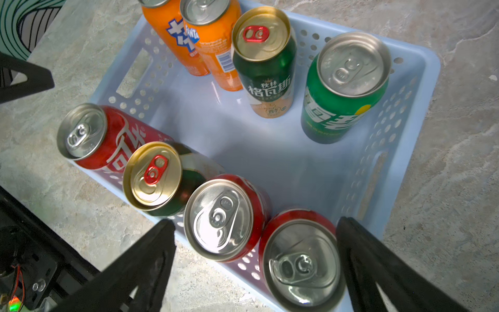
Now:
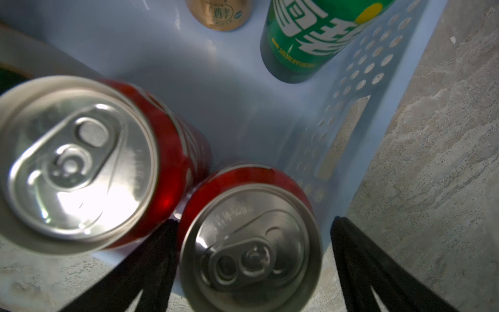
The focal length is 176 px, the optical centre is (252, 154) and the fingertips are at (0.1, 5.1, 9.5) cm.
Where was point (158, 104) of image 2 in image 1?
[250, 186]
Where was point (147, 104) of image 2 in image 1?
[248, 189]
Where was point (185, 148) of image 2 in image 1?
[262, 209]
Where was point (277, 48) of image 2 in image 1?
[311, 127]
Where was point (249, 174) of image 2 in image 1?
[295, 214]
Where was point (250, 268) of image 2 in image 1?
[301, 271]
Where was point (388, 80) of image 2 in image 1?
[398, 142]
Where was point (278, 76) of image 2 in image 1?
[316, 140]
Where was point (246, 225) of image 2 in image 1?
[296, 244]
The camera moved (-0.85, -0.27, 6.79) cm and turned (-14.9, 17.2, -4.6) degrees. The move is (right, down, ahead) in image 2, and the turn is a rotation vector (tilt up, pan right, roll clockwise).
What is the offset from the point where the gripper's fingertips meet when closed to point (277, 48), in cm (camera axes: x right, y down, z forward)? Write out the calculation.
Same point in image 1: (311, 127)
Lens distortion: small, but non-square pixels can throw off triangulation
Estimated depth ≈ 14.7 cm
Right of the camera ≈ 2.1 cm
Down from the camera ≈ -8.2 cm
Offset = (right, down, depth) - fingertips = (2.1, -8.2, 14.7) - (0.1, 5.1, 9.5) = (2.0, -13.3, 5.2) cm
Between the fingers? no
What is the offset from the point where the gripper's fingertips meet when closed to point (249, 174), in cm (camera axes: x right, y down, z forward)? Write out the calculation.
Same point in image 1: (295, 214)
Lens distortion: small, but non-square pixels can throw off triangulation
Estimated depth ≈ 8.2 cm
Right of the camera = (x - centre x) * depth / focal length = (249 - 252) * 8.2 / 176 = -0.1 cm
Down from the camera = (y - centre y) * depth / focal length = (174 - 154) * 8.2 / 176 = 0.9 cm
Offset = (right, down, depth) - fingertips = (-0.1, 0.9, 8.2) - (0.1, 5.1, 9.5) = (-0.2, -4.2, -1.3) cm
Between the fingers? no
